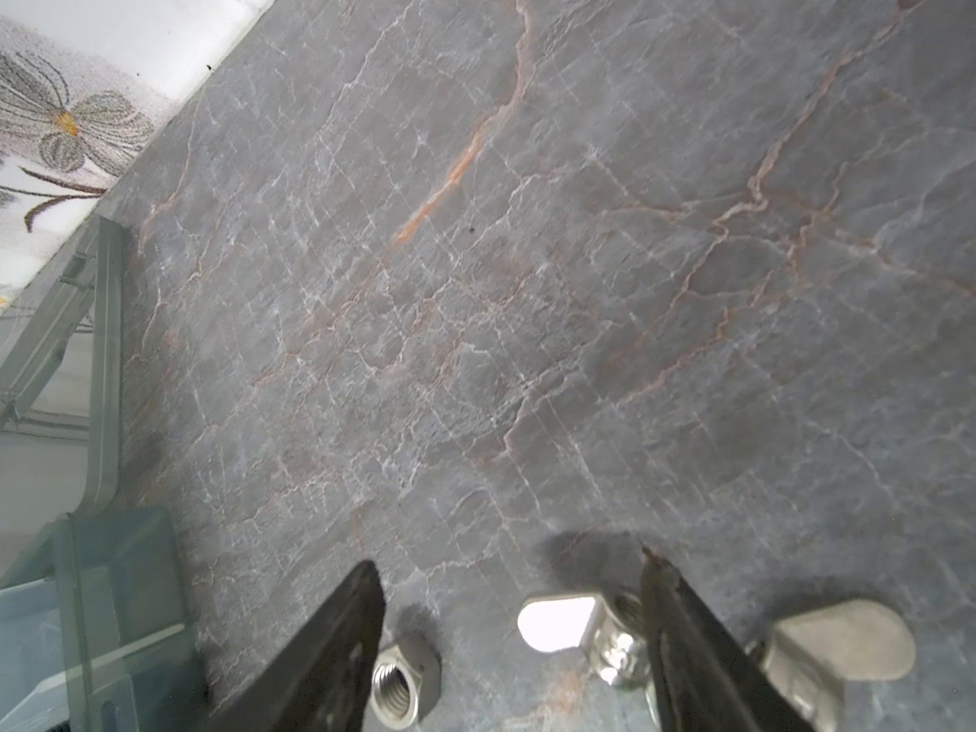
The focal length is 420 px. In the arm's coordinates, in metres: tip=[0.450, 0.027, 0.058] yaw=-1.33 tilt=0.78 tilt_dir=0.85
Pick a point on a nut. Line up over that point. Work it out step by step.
Nut: at (569, 622)
Going straight down, the gripper lands at: (575, 534)
Offset right in the picture ≈ 0.003 m
Offset up in the picture ≈ -0.019 m
Picture right, in the arm's axes = (cos(yaw), sin(yaw)) = (cos(-1.33), sin(-1.33)) = (0.238, -0.971)
Picture up, in the arm's axes = (-sin(yaw), cos(yaw)) = (0.971, 0.238)
Move = offset right * picture right + offset up * picture up = 0.003 * (0.238, -0.971) + (-0.019) * (0.971, 0.238) = (-0.018, -0.007) m
Goal = tip + move = (0.450, 0.027) + (-0.018, -0.007) = (0.432, 0.020) m
Length of the move = sqrt((-0.018)^2 + (-0.007)^2) = 0.019 m
Lined up to begin with (within 0.02 m)? 0.019 < 0.02, so yes
